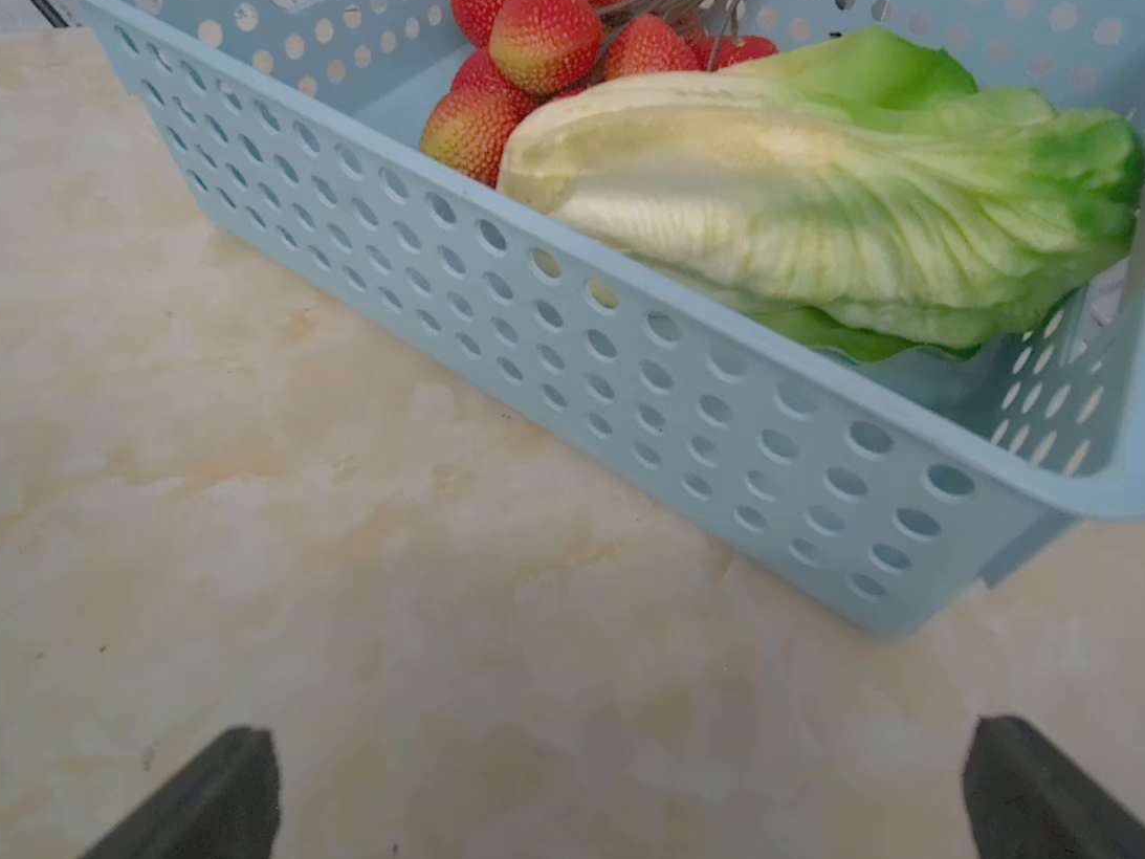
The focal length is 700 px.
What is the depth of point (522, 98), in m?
0.25
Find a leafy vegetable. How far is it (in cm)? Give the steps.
Position in the image: (889, 208)
Edges: (586, 91), (1092, 277)
Size in the image = √((1092 - 586)² + (277 - 91)²) = 539 px
True size ≈ 13.7 cm
Distance from the camera = focal length × true size / size in the image = 700 × 13.7 / 539 = 17.8 cm
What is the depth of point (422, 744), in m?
0.15
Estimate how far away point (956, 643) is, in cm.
17.4
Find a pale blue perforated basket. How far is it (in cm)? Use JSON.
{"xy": [889, 480], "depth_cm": 12.9}
